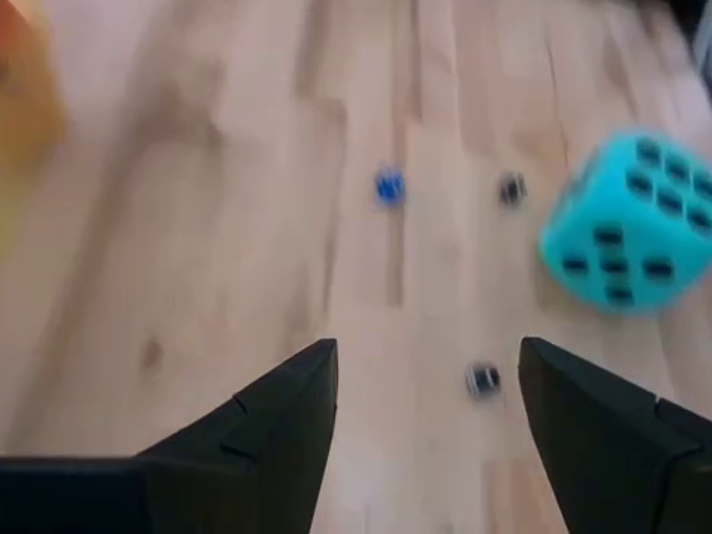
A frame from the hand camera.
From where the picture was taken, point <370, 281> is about 28.6 centimetres away.
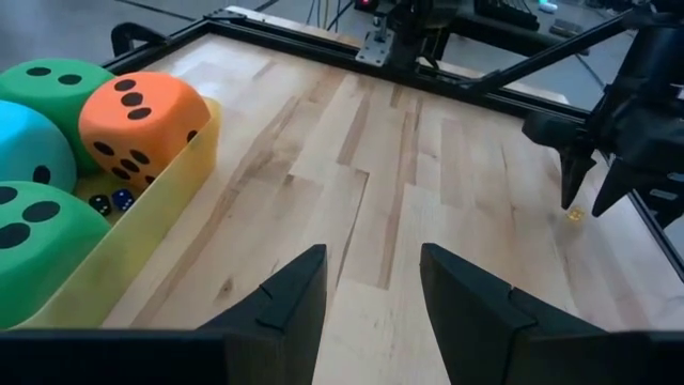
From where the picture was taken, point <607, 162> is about 54.9 centimetres away.
